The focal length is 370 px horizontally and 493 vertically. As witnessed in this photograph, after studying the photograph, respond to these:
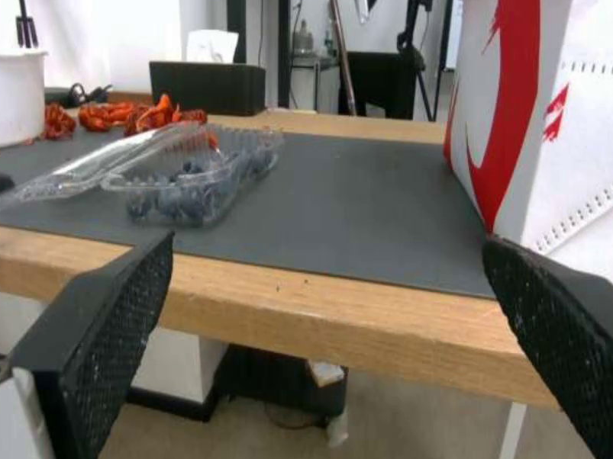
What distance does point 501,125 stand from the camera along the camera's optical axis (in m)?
0.264

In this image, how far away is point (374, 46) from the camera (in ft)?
9.065

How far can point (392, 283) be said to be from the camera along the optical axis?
0.767 feet

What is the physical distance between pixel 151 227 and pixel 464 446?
1138 millimetres

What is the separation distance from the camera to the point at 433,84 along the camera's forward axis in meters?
2.567

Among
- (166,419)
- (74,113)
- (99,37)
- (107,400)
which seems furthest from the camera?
(166,419)

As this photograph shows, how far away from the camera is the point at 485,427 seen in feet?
3.889

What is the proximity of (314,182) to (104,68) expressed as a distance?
0.780 meters

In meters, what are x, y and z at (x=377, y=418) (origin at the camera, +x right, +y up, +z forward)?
(0.224, -0.448, 1.182)

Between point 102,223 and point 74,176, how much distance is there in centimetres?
5.5

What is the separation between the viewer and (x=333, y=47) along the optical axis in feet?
8.926

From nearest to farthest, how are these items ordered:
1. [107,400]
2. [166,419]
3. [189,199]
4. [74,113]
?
[107,400] → [189,199] → [74,113] → [166,419]

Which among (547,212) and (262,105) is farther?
(262,105)

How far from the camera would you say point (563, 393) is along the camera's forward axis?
89 mm

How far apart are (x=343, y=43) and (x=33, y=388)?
9.056ft

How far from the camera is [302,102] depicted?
2025mm

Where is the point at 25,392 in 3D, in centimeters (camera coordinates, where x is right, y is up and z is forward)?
(-4.7, -2.1, 6.1)

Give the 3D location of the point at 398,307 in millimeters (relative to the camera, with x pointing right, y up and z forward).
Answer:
(52, -33, 214)

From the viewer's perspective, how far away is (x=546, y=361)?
9.4 centimetres

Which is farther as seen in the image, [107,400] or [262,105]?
[262,105]

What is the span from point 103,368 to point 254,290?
14.6 centimetres

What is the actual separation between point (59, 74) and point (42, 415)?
1.121m

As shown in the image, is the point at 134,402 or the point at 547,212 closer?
the point at 547,212
